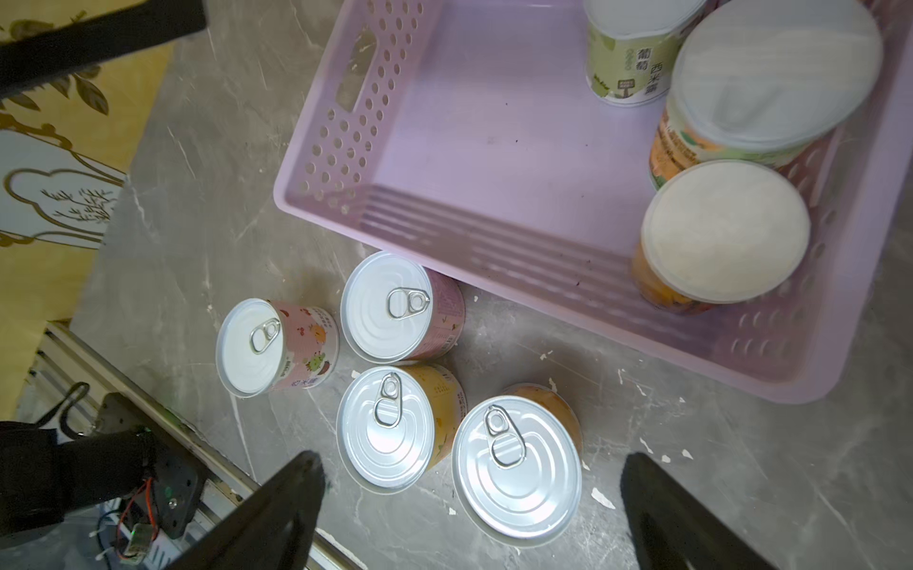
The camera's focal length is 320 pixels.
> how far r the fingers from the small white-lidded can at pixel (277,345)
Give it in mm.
About 224 mm.
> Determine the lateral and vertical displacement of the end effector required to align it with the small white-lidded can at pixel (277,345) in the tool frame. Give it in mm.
Left by 155 mm, down by 68 mm.
